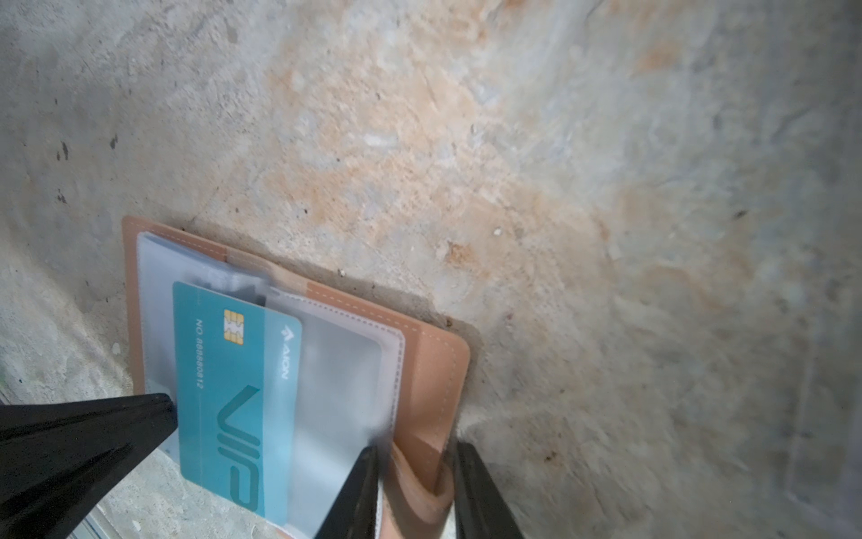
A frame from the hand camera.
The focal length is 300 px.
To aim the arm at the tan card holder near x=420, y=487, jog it 0.0 cm right and 0.9 cm down.
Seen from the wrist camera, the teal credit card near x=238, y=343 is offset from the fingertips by 7.0 cm left.
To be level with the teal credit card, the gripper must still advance 3.2 cm.
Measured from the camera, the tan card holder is 9.7 cm away.
